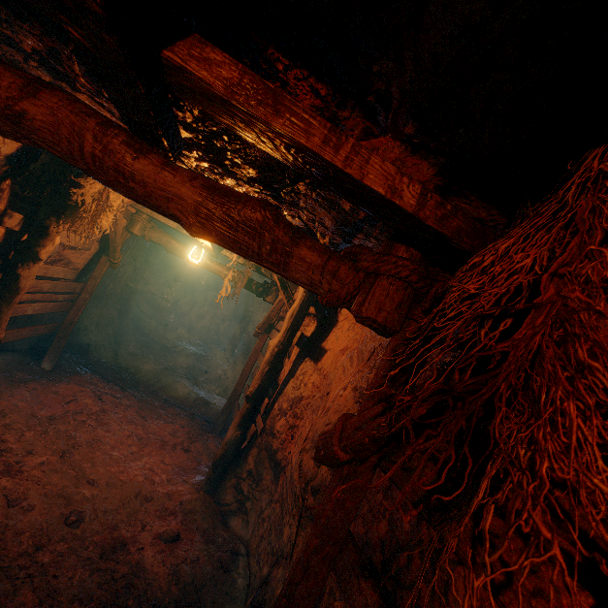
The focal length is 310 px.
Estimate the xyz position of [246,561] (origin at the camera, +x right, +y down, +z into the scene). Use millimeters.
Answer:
(-802, 3596, 4331)

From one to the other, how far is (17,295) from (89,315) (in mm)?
5355

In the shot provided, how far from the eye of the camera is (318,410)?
170 inches

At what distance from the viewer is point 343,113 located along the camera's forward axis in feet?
5.59

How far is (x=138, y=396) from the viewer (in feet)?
26.1

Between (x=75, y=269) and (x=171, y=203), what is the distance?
6391mm

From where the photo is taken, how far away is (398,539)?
206cm

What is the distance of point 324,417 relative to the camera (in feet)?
12.6

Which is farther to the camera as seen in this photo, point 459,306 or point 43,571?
point 43,571

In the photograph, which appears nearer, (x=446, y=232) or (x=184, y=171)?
(x=446, y=232)

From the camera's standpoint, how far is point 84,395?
6.53m

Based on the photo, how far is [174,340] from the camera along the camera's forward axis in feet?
49.5

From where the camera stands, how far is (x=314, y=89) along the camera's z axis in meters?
1.63

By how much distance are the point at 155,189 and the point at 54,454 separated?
5.10m

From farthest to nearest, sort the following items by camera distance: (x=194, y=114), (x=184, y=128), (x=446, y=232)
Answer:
(x=184, y=128) > (x=194, y=114) > (x=446, y=232)

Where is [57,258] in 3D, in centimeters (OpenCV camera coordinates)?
(-517, -96, 647)

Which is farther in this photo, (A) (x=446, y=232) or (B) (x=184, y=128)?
(B) (x=184, y=128)

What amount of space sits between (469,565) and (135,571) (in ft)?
14.4

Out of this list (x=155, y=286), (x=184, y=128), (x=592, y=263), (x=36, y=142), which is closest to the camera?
(x=592, y=263)

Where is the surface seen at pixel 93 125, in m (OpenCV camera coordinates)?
(-1.15, -0.98, 1.69)

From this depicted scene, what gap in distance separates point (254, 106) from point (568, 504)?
75.7 inches

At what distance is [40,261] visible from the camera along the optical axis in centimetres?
473

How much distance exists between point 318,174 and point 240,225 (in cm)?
58
